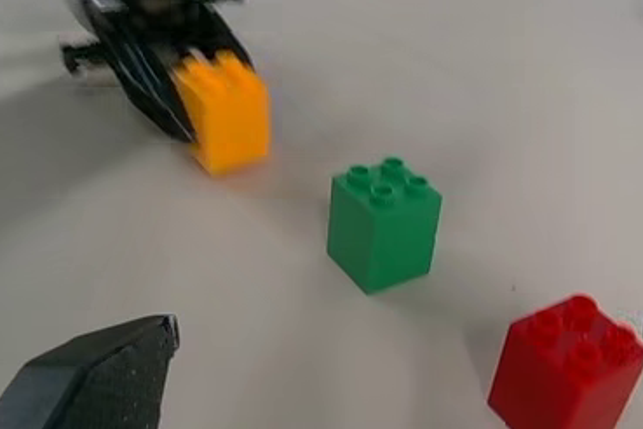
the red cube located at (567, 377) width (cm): 5
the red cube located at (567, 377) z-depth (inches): 7
